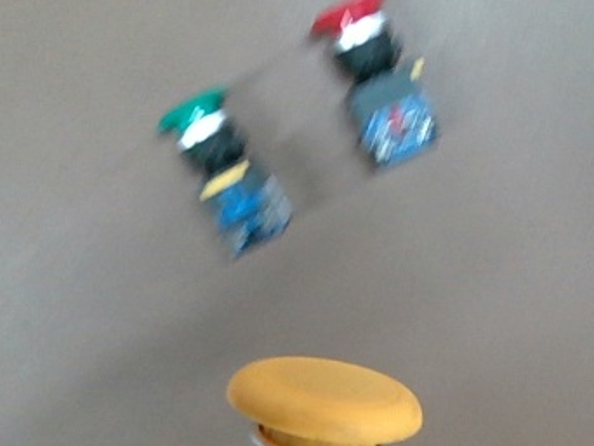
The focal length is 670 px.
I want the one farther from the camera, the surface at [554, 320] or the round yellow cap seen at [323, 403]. the surface at [554, 320]
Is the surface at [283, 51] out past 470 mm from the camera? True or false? false
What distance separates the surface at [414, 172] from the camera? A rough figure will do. 36 cm
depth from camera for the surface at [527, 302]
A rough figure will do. 37 cm
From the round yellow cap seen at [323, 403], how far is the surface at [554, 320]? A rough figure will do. 28 cm
